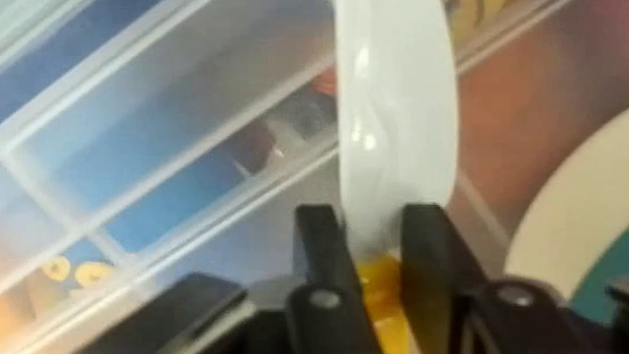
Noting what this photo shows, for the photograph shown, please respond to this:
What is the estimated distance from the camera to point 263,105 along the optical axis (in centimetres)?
20.8

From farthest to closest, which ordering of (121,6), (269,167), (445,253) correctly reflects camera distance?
(269,167) → (121,6) → (445,253)

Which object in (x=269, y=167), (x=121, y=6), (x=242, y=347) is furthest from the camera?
(x=269, y=167)

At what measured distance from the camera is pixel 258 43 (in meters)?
0.20

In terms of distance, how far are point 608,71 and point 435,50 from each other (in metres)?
0.07

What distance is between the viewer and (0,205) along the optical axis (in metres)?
0.21

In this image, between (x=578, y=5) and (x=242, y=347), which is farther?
(x=578, y=5)

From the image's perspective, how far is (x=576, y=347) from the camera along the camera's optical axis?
4.53 inches

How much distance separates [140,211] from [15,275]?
3.9 centimetres

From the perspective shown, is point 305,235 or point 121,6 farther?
point 121,6

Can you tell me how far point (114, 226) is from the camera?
21.9cm

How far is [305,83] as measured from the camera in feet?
0.68

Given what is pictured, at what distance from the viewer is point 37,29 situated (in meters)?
0.20

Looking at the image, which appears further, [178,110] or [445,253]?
[178,110]

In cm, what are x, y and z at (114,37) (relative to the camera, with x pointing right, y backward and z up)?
(-4.7, -19.8, 3.3)

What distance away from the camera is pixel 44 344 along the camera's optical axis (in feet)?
0.78

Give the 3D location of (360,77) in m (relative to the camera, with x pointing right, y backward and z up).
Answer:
(0.008, -0.160, 0.019)

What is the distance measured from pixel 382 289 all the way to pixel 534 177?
7.9 cm

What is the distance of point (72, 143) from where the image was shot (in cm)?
20.5

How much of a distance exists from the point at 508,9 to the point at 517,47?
0.033ft

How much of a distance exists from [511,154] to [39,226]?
0.12 meters

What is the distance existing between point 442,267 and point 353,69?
0.04 meters

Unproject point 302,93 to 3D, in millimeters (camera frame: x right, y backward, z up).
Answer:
(-3, -207, 20)
